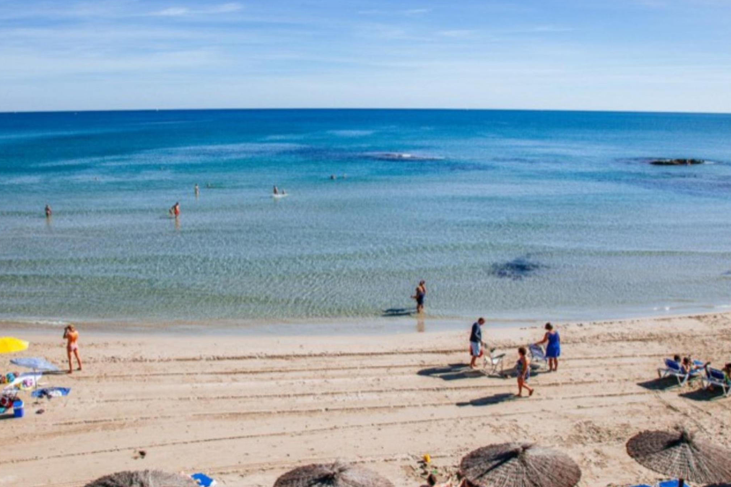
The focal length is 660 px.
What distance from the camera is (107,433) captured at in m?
13.3

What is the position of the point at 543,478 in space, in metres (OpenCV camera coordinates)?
(2.50, 3.30, 9.44)

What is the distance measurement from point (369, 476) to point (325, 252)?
22.8 meters

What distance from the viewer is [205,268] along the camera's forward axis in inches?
1137

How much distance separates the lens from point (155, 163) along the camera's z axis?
75.9m

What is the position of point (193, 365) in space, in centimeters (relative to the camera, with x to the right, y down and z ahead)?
(-453, 322, 1724)

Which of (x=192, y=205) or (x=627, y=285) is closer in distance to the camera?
(x=627, y=285)

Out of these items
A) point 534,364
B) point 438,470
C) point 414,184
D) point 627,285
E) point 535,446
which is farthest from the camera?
point 414,184

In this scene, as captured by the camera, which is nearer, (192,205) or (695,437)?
(695,437)

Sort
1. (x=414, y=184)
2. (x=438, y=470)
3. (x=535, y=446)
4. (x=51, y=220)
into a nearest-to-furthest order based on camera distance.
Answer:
(x=535, y=446) → (x=438, y=470) → (x=51, y=220) → (x=414, y=184)

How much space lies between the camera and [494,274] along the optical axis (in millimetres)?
28555

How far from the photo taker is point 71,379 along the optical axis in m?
16.1

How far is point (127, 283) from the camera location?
26.4 metres

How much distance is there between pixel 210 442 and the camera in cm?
1301

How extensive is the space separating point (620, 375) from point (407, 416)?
6083 millimetres

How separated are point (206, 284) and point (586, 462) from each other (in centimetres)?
1753

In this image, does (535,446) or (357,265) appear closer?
(535,446)

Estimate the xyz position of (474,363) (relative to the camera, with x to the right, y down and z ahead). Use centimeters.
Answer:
(284, 313, 1745)

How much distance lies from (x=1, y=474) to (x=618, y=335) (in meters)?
16.7

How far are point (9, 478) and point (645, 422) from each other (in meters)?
12.6

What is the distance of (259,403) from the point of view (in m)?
14.9

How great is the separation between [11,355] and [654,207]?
42631 millimetres

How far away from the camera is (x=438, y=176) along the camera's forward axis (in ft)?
211
